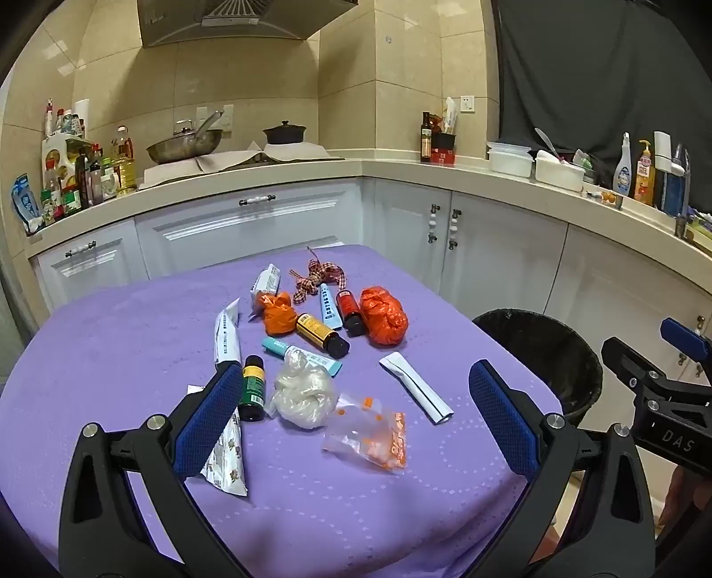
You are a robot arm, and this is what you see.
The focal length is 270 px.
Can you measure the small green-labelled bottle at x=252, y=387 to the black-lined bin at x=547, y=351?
About 539 mm
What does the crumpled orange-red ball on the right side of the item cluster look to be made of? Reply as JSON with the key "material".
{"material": "thin plastic"}
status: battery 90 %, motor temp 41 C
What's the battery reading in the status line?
90 %
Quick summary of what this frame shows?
Two black gripper arms with blue pads reach over a purple-covered table scattered with small bottles, tubes, wrappers and crumpled bags, with a kitchen counter behind.
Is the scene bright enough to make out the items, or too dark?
Bright enough
